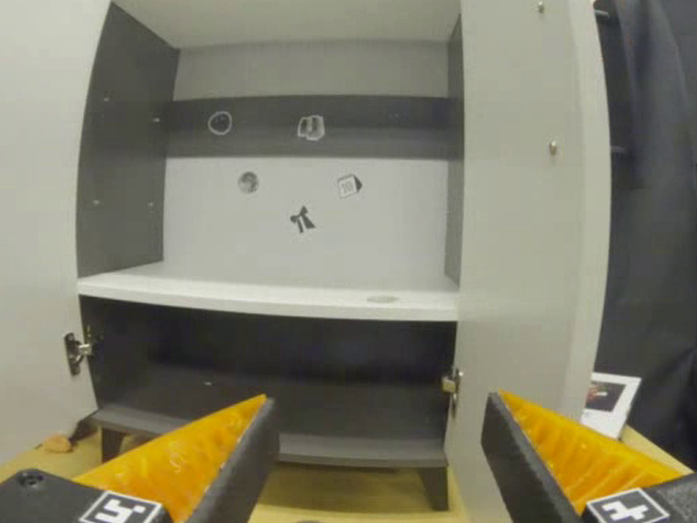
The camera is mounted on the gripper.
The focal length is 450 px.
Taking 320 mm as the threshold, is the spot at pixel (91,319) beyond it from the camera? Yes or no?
Yes
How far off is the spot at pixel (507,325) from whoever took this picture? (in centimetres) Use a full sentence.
The range from the camera to the spot at pixel (507,325) is 27.2 cm.
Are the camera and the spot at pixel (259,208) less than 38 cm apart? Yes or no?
No
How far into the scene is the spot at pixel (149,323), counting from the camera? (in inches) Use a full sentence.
In camera coordinates, the spot at pixel (149,323) has a depth of 26.2 in.
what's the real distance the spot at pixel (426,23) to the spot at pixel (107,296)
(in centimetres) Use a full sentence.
Taking depth into account, the spot at pixel (426,23) and the spot at pixel (107,296) are 61.1 cm apart.
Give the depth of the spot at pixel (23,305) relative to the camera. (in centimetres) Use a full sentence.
Seen from the camera, the spot at pixel (23,305) lies at a depth of 37.3 cm.
